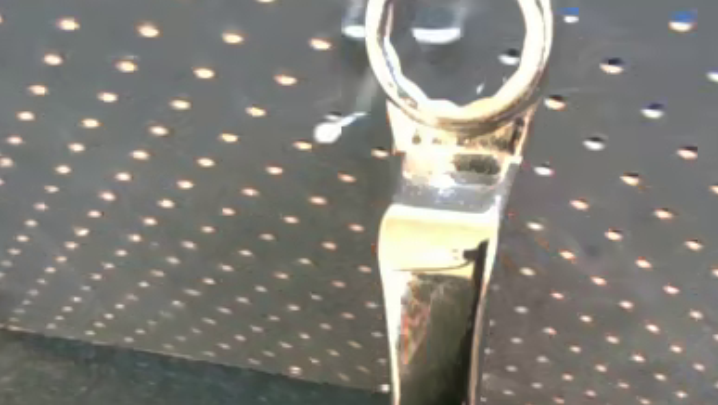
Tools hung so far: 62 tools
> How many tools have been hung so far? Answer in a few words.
62 tools
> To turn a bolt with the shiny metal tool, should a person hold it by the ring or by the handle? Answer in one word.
Handle
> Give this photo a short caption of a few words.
Shiny wrench against a perforated panel
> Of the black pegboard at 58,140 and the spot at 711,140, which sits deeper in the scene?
the black pegboard at 58,140
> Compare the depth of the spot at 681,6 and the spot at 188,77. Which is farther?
the spot at 188,77
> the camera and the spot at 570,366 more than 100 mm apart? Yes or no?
yes
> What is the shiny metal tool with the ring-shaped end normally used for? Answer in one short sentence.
It is used to tighten or loosen nuts and bolts.
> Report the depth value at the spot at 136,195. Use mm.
247 mm
